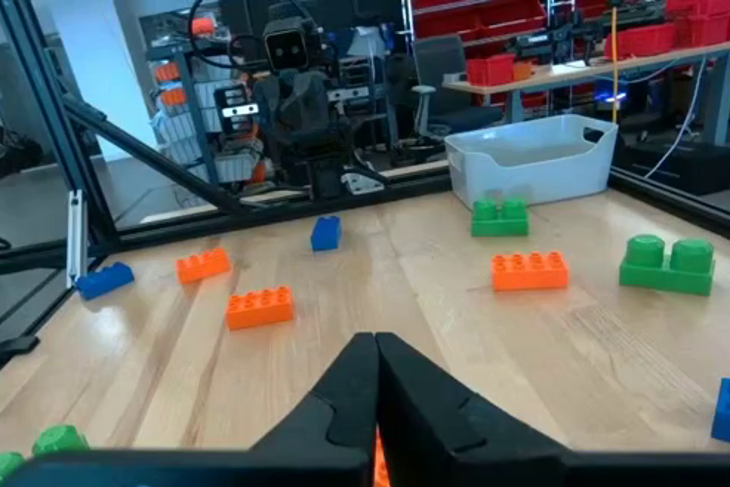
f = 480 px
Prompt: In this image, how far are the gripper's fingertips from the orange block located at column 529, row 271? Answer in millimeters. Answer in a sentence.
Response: Measured from the fingertips, the orange block located at column 529, row 271 is 359 mm away.

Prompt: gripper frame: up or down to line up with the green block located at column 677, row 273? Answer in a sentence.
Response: In gripper coordinates, pointing straight at the green block located at column 677, row 273 requires the gripper to move down.

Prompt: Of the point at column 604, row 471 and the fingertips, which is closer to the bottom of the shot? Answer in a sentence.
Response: The point at column 604, row 471 is nearer the bottom of the shot than the fingertips.

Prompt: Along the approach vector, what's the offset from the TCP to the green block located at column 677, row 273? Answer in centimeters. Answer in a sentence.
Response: Counting only the direction the gripper points, the green block located at column 677, row 273 is ahead of the jaw tips by 26.0 cm.

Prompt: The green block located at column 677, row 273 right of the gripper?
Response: Yes

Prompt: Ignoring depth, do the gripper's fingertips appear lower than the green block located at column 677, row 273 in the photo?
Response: Yes.

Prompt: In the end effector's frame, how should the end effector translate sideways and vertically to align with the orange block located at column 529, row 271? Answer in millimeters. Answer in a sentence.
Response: Aligning the claw with the orange block located at column 529, row 271 in the gripper's own frame takes 170 mm to the right and 96 mm down.

